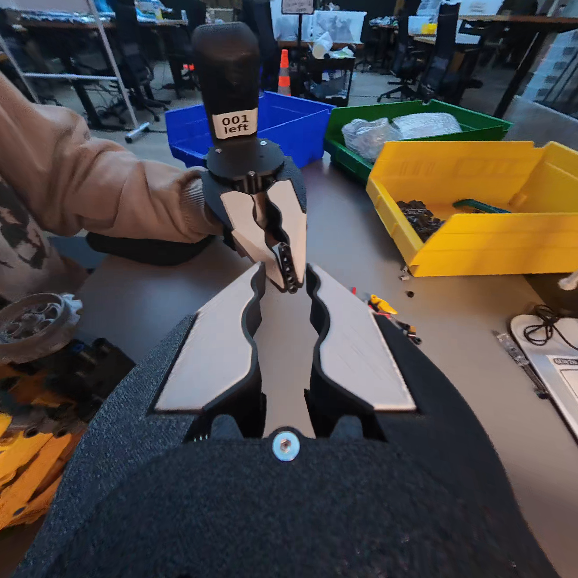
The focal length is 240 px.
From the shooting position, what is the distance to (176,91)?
3787mm

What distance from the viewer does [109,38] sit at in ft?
8.10

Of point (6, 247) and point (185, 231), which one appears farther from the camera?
point (185, 231)

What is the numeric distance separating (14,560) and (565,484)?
15.00 inches

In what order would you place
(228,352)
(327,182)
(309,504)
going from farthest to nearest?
(327,182)
(228,352)
(309,504)

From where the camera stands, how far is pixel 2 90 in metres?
0.24

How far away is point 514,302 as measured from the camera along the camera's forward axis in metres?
0.30

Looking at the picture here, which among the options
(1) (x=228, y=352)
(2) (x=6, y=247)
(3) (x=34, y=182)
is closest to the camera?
(1) (x=228, y=352)

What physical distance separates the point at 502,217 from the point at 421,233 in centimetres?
10.5

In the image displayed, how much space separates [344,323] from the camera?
9.0 cm

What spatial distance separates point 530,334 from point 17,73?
4.03 metres

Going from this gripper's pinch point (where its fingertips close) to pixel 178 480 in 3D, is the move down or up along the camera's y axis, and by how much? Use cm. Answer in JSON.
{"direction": "down", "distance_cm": 5.1}

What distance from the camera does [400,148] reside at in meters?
0.38

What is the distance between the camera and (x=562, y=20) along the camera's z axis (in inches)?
75.42

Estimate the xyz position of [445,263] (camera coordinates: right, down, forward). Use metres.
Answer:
(0.196, -0.032, 0.303)

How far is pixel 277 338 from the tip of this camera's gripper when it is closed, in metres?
0.13

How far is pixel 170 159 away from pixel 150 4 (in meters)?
3.00

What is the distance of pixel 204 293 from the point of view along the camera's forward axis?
11.82 inches

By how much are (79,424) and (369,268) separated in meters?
0.32

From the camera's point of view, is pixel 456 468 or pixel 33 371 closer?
pixel 456 468

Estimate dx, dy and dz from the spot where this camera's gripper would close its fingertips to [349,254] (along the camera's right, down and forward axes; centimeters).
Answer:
(8.8, -3.6, 20.2)

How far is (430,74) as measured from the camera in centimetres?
273.3

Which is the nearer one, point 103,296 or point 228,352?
point 228,352

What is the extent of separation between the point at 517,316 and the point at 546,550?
208 mm

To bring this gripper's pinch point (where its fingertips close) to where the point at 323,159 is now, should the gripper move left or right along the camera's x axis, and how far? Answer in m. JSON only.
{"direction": "right", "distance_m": 0.084}

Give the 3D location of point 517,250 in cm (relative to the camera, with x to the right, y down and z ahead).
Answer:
(27.2, -4.6, 28.9)

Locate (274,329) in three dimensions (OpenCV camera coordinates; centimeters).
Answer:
(-1.6, 4.5, 26.7)
